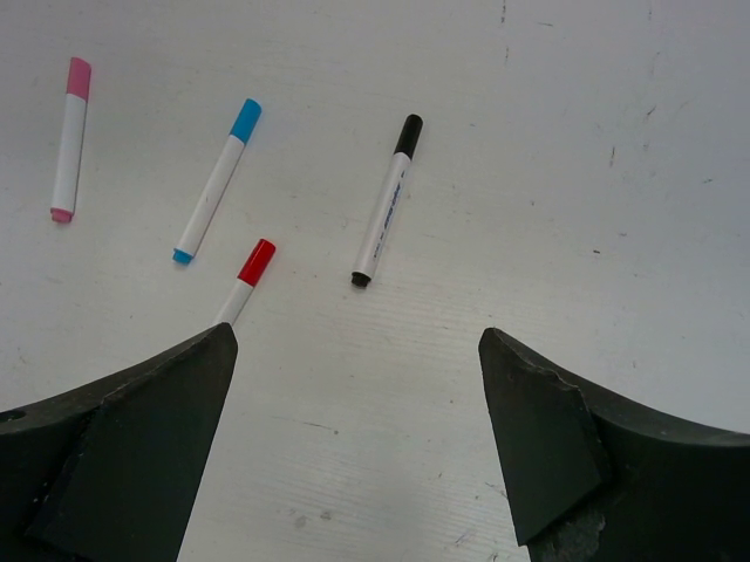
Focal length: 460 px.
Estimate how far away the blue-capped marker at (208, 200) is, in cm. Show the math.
Real size ≈ 12.3 cm
Edges: (179, 263), (256, 102)
Size in the image = √((256 − 179)² + (263 − 102)²) = 178 px
Depth = focal length × real size ÷ size in the image = 460 × 12.3 ÷ 178 = 31.8 cm
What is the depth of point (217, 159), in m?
0.318
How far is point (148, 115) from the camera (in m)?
0.327
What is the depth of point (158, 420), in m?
0.099
